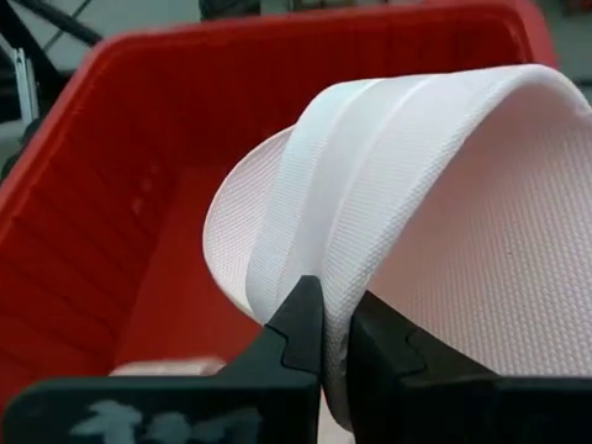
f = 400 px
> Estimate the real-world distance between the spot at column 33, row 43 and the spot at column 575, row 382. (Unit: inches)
They're about 33.1in apart.
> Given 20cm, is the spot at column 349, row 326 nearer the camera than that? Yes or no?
Yes.
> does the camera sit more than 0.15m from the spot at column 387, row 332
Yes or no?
No.
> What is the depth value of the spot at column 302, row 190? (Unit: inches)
5.0in.
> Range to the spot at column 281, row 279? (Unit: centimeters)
Roughly 12.1cm from the viewpoint.
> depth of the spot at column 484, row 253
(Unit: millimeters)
Its depth is about 150mm.
